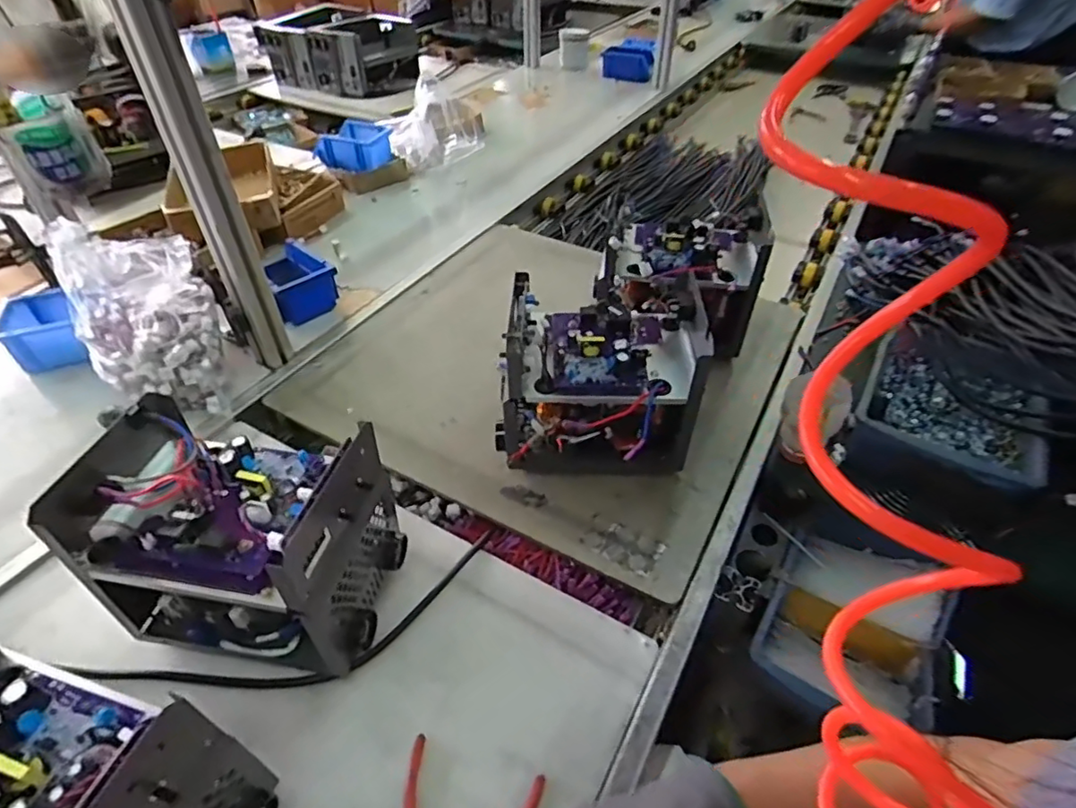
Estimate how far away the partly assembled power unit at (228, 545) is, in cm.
53.1
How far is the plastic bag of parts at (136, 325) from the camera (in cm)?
74.2
